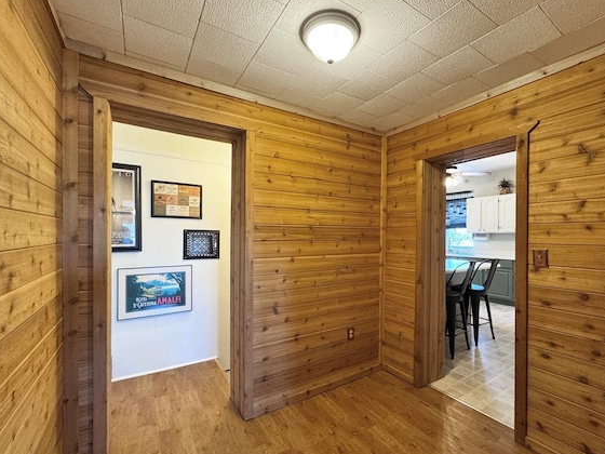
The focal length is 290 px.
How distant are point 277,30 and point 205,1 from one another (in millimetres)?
357

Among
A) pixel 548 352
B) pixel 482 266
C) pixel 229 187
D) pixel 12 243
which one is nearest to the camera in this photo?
pixel 12 243

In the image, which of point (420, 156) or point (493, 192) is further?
point (493, 192)

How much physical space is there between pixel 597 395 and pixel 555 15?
201 centimetres

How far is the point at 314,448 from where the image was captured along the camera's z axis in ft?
6.16

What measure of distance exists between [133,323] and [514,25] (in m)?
3.68

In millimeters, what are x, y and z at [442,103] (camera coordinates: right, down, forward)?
(1130, -990, 2342)

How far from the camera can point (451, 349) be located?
125 inches

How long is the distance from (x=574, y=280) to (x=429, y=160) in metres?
1.41

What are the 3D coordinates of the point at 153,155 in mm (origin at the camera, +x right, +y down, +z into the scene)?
(-1473, -711, 3062)

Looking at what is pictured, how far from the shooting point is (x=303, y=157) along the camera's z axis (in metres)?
2.50

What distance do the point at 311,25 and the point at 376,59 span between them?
52 cm

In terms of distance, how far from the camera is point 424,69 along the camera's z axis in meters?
1.90

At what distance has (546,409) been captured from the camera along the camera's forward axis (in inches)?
67.7

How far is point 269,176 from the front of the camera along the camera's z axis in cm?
233

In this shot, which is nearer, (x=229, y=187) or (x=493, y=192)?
(x=229, y=187)

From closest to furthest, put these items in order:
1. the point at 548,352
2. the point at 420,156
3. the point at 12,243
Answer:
1. the point at 12,243
2. the point at 548,352
3. the point at 420,156

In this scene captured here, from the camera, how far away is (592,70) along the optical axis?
5.29 feet

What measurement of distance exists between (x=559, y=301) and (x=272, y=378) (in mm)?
2045

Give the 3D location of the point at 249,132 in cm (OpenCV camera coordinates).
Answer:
(-39, -71, 227)

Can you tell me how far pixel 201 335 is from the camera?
326 cm

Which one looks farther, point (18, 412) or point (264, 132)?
point (264, 132)

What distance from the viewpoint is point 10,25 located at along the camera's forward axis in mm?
1057
